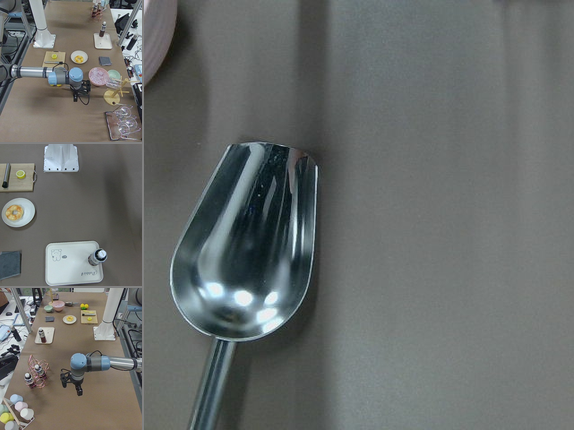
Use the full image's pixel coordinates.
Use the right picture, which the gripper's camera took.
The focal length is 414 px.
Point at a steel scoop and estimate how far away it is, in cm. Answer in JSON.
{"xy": [248, 260], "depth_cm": 27.7}
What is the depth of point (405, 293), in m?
0.302
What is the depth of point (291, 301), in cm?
28.4
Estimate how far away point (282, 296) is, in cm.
28.1
